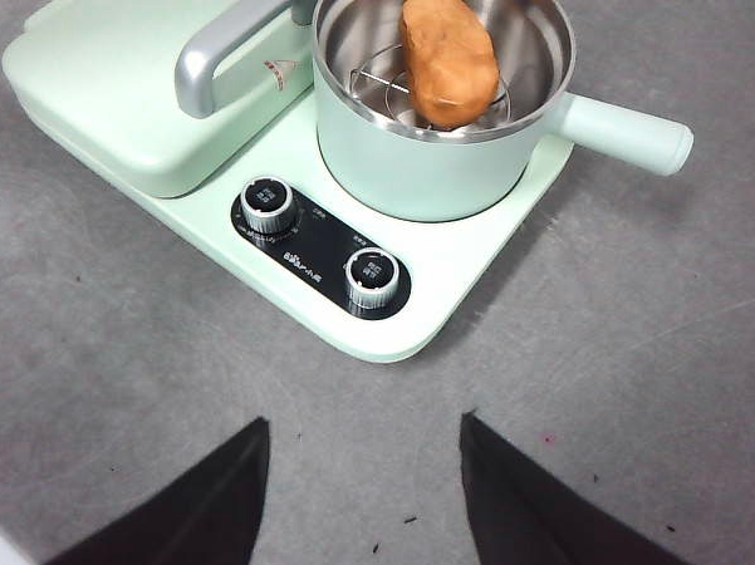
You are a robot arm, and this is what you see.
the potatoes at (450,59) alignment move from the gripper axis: 0.051 m right and 0.083 m up.
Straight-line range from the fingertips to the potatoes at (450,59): 0.277 m.
